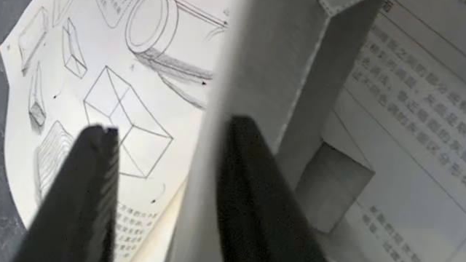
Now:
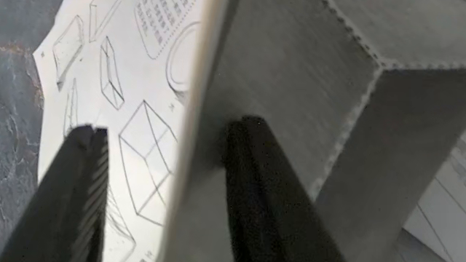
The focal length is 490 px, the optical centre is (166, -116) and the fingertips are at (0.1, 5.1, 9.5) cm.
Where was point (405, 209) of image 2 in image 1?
[322, 118]
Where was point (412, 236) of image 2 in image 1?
[335, 149]
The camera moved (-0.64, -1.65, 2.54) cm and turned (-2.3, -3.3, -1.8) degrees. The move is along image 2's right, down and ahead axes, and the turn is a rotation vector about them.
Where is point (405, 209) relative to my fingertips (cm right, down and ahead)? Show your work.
In image 1: (322, 118)
Lens distortion: small
Without the rotation = (322, 118) rotated by (2.3, 3.3, 1.8) degrees = (343, 104)
Parallax in y = 104 - 209 = -105 px
Pixels from centre = 104 - (-116) = 220 px
Depth = (focal length * move down - pixels from centre * move ahead) / parallax = (490 * (-1.65) - 220 * 2.54) / (-105) = (-808.5 - 558.8) / (-105) = -1367.3 / (-105) = 13.0 cm
Right of the camera ≈ 6.4 cm
Down from the camera ≈ 8.1 cm
From the fingertips = (right, down, depth) - fingertips = (6.4, 8.1, 13.0) - (0.1, 5.1, 9.5) = (6.3, 3.0, 3.5) cm
Between the fingers? no
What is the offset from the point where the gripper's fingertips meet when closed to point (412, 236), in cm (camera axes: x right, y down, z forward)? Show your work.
In image 1: (335, 149)
Lens distortion: small
Without the rotation = (335, 149) rotated by (2.3, 3.3, 1.8) degrees = (355, 135)
Parallax in y = 135 - 236 = -101 px
Pixels from centre = 135 - (-116) = 251 px
Depth = (focal length * move down - pixels from centre * move ahead) / parallax = (490 * (-1.65) - 251 * 2.54) / (-101) = (-808.5 - 637.54) / (-101) = -1446.04 / (-101) = 14.3 cm
Right of the camera ≈ 7.2 cm
Down from the camera ≈ 9.6 cm
From the fingertips = (right, down, depth) - fingertips = (7.2, 9.6, 14.3) - (0.1, 5.1, 9.5) = (7.1, 4.5, 4.8) cm
Between the fingers? no
